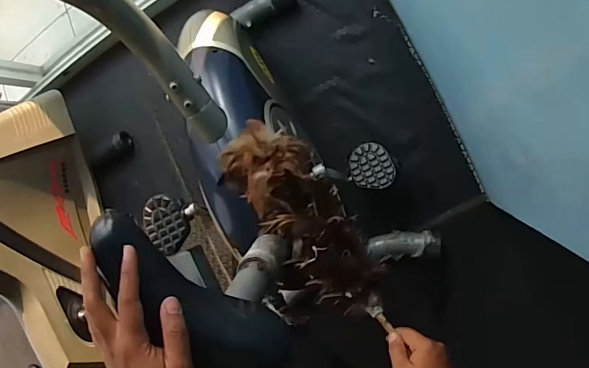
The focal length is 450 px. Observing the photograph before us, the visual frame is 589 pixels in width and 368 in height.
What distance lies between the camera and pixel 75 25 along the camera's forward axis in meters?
1.323

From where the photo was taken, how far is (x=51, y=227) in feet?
3.466

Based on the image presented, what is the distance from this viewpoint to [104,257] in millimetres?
384

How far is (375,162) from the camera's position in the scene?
1.031 metres

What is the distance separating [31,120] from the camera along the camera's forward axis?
107.7 centimetres

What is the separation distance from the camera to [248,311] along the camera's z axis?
41.8cm

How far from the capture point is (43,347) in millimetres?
926
